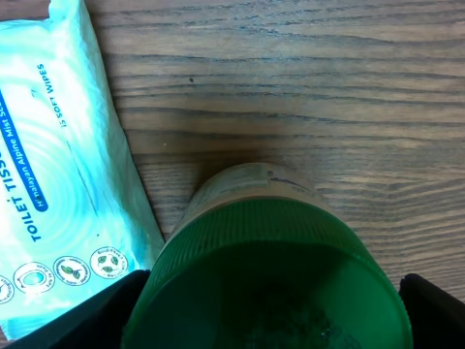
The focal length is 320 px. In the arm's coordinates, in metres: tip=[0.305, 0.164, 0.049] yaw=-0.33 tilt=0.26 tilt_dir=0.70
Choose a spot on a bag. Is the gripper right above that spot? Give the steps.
Bag: pixel (65, 231)
Going straight down, the gripper lands at: (263, 222)
Offset right in the image ≈ -0.078 m
Offset up in the image ≈ 0.007 m (measured parallel to the ground, though from here the point appears below the landing spot)
Image right, in the arm's axes = (cos(yaw), sin(yaw)) = (cos(-0.33), sin(-0.33)) = (0.946, -0.324)
Image up, in the arm's axes = (-sin(yaw), cos(yaw)) = (0.324, 0.946)
Move = offset right × image right + offset up × image up = -0.078 × (0.946, -0.324) + 0.007 × (0.324, 0.946) = (-0.072, 0.032) m
Target = tip + move = (0.305, 0.164) + (-0.072, 0.032) = (0.233, 0.196) m
Distance to move = √((-0.072)² + 0.032²) = 0.079 m
Lined up (within 0.02 m)? 0.079 ≥ 0.02, so no
